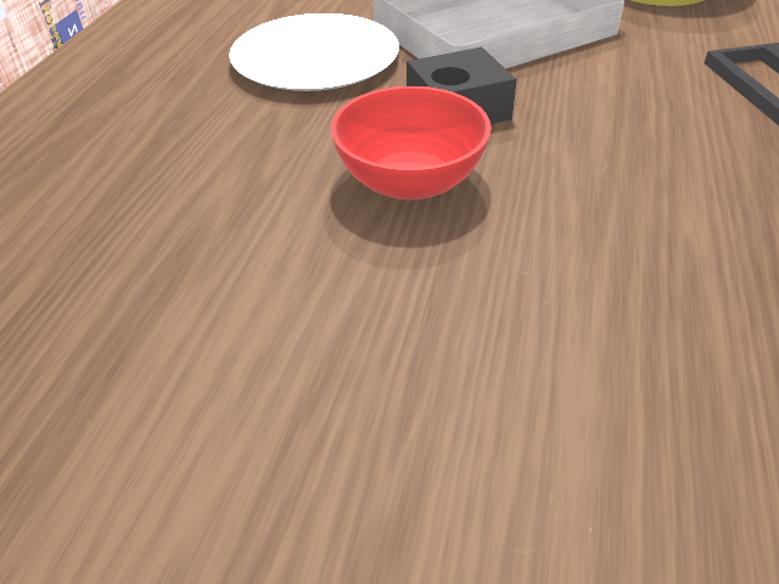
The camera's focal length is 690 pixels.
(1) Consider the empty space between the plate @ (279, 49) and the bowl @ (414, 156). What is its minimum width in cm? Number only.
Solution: 8
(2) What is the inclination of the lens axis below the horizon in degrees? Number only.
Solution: 44
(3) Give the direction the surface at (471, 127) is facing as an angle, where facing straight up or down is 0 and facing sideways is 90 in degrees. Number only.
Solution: 71
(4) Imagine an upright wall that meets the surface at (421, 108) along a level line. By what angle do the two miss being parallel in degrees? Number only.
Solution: 20
